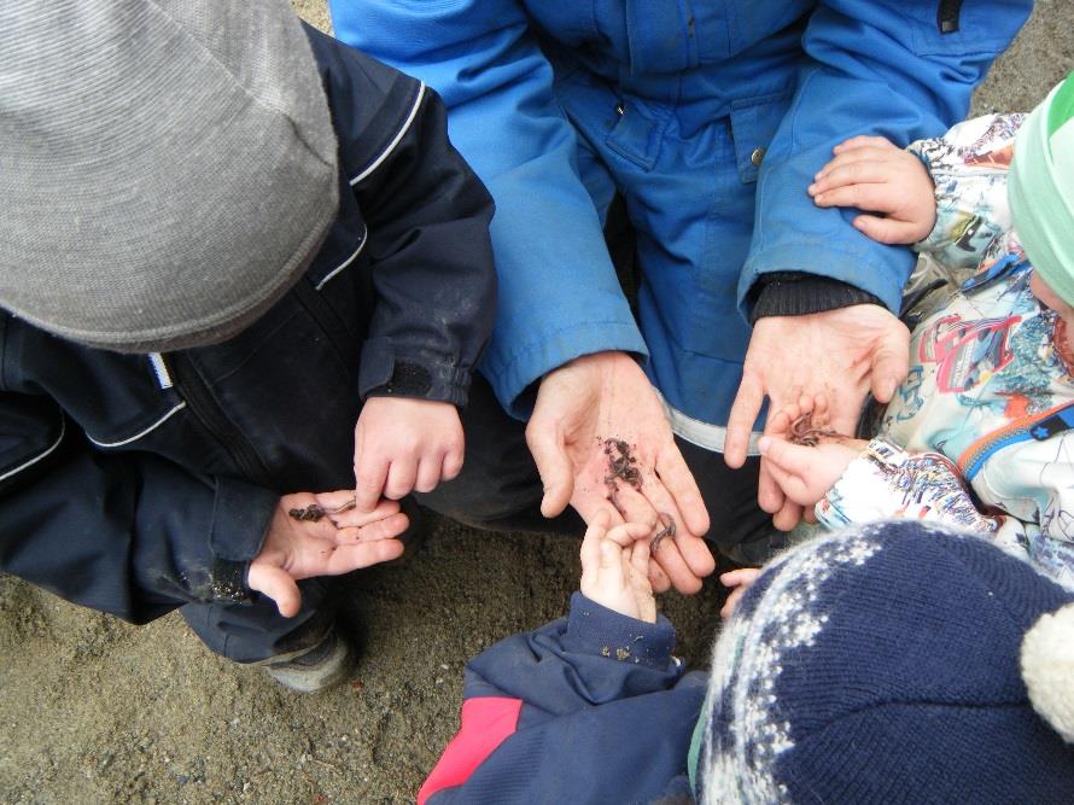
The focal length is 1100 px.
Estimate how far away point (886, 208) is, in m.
0.674
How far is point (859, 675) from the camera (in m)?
0.424
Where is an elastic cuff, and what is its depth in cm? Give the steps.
Pixel: (804, 295)
Opposite edges: (757, 296), (877, 297)
Size in the image = √((877 − 757)² + (297 − 296)²) = 120 px
Real size ≈ 7.5 cm
Distance from the camera = focal length × real size ÷ size in the image = 1100 × 7.5 ÷ 120 = 68.8 cm
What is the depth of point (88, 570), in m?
0.615
